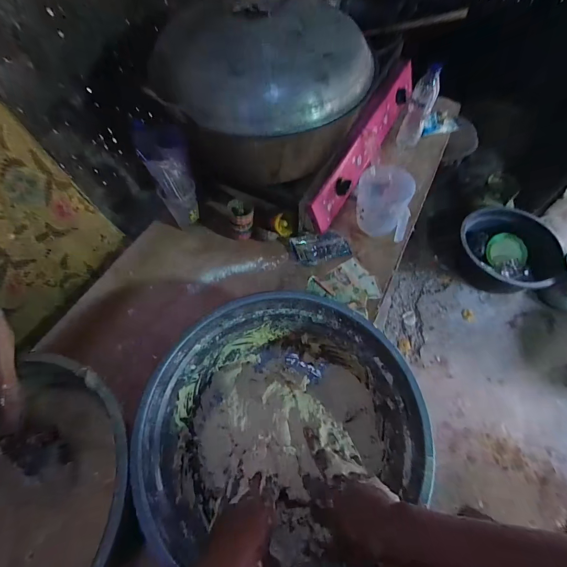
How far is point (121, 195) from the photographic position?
0.93m

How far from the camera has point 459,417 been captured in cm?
144.6

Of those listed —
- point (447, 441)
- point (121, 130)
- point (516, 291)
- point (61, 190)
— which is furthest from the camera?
point (516, 291)

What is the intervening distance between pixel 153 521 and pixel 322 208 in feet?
2.23

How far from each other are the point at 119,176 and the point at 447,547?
1.07 m

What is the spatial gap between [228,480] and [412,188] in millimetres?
687

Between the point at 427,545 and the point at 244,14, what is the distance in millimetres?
836

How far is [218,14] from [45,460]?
81.3 centimetres

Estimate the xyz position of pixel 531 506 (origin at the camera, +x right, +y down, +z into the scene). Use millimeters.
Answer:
(1058, 950, 1271)

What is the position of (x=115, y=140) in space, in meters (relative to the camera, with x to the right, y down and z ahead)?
(-0.474, -0.405, 0.843)

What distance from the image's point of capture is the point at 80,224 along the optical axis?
0.70m

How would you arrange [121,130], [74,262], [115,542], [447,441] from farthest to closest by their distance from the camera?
[447,441] → [121,130] → [74,262] → [115,542]

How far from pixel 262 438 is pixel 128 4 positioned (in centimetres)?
103.6

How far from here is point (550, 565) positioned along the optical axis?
25.7 cm

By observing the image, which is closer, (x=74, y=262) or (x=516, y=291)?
(x=74, y=262)

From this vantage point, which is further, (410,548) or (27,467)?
(27,467)

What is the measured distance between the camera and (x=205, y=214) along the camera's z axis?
0.88m

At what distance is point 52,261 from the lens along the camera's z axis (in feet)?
2.22

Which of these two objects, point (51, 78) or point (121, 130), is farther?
point (121, 130)

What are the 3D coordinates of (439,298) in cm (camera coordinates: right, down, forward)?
(92.2, 8.8, 176.4)

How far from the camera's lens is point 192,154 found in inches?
27.38

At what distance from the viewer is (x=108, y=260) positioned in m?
0.79

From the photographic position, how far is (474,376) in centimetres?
155.5
